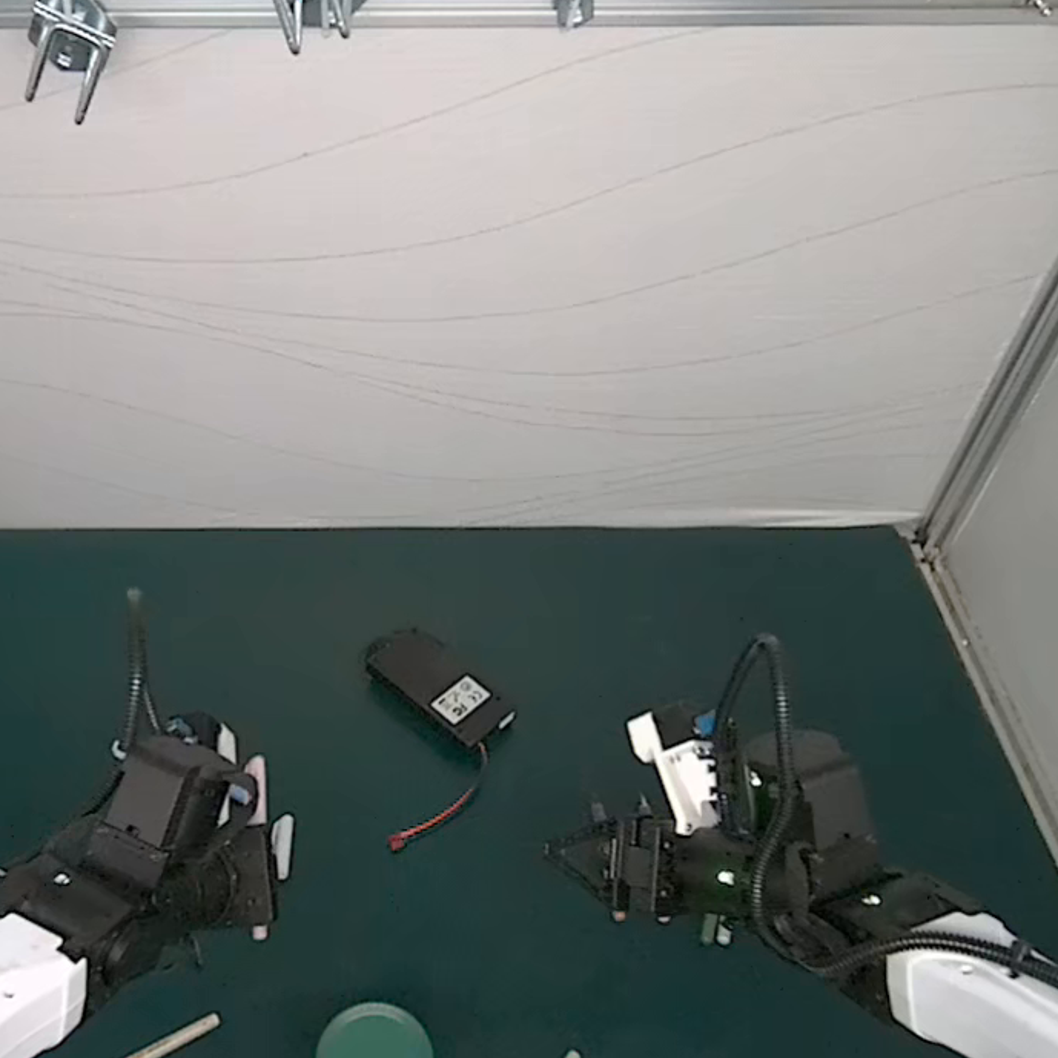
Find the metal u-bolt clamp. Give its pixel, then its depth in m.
(69, 26), 0.809 m
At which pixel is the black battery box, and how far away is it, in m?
(407, 657), 1.106 m
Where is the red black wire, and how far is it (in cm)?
(410, 831), 99.8 cm
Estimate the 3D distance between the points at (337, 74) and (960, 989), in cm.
76.9
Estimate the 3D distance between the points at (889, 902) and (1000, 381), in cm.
70.7
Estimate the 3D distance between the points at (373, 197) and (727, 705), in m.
0.525
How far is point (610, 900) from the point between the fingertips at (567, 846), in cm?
8.8
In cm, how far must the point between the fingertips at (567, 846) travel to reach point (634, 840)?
9.0
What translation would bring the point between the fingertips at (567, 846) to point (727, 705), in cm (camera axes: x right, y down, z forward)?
9.0, -11.3, -9.5
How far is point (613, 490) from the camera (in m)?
1.237
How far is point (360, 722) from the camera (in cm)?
111.3
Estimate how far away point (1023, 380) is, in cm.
109.9
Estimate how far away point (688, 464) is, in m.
1.215
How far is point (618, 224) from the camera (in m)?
0.985
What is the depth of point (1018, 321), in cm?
108.1
